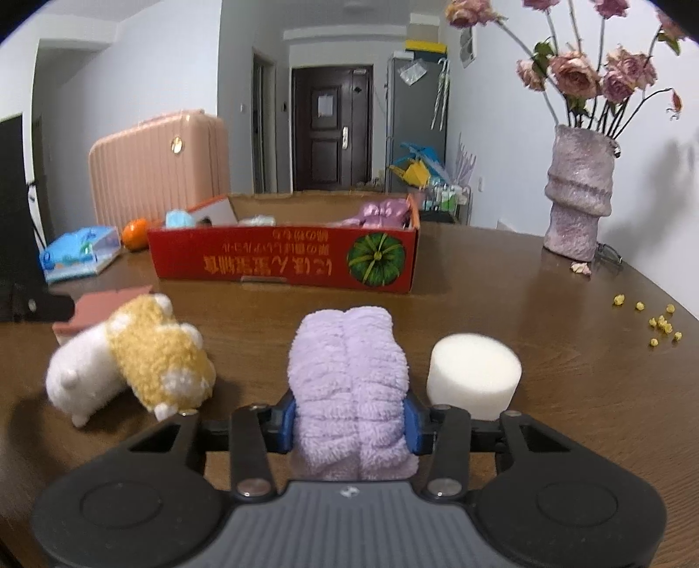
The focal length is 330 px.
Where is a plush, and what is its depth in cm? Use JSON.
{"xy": [131, 358], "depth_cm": 16.5}
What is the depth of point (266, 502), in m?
0.053
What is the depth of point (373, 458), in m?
0.106
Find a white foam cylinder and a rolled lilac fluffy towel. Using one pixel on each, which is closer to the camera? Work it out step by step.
White foam cylinder: at (474, 374), depth ≈ 18.3 cm
Rolled lilac fluffy towel: at (350, 385), depth ≈ 12.0 cm
Comparison: 12.0 < 18.3
Closer to the camera: rolled lilac fluffy towel
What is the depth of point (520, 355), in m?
0.249
